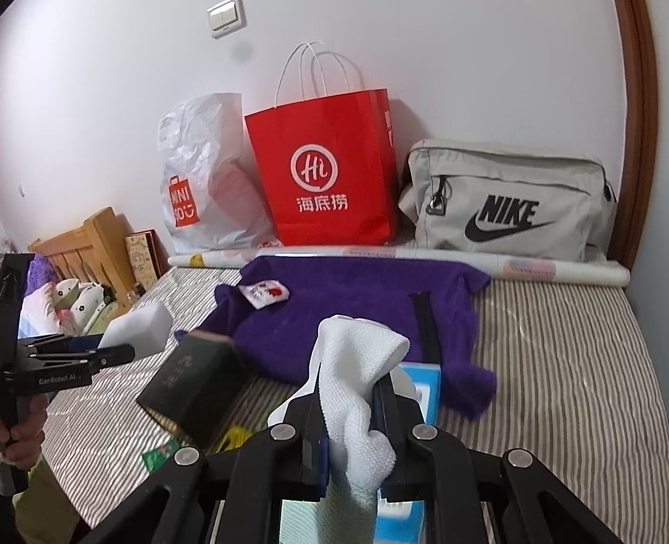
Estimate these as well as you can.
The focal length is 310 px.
Which is further off, the point at (406, 284) or the point at (494, 445)? Tell me briefly.
Answer: The more distant is the point at (406, 284).
How far is the point at (185, 417) from where the picture was taken? Tell me briefly.
Answer: Maybe 26.1 cm.
What is the true 3D distance from the point at (185, 417) to the point at (353, 467)? Tell me briefly.
Answer: About 26.4 cm apart.
Give me the range from the camera to the point at (97, 365). Tell me briefly.
Answer: Estimated at 20.3 cm.
does the point at (353, 467) exceed 3 cm in distance from the camera
Return a boolean.
Answer: true
Need depth of the point at (252, 357) from the camera. Tell me briefly.
Answer: Maybe 34.5 cm.
